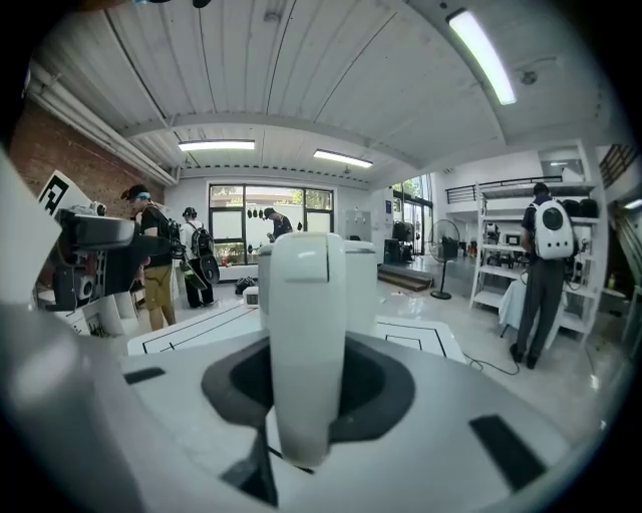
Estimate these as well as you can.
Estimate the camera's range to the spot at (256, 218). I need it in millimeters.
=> About 3883 millimeters from the camera.
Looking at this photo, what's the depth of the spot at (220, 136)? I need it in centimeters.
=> 194.9 centimeters, roughly.
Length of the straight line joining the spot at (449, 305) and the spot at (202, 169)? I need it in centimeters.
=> Estimated: 584.3 centimeters.
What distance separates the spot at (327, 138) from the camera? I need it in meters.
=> It's roughly 2.069 meters from the lens.
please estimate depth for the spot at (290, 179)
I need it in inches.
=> It's roughly 148.5 inches from the lens.
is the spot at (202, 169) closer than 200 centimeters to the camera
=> no
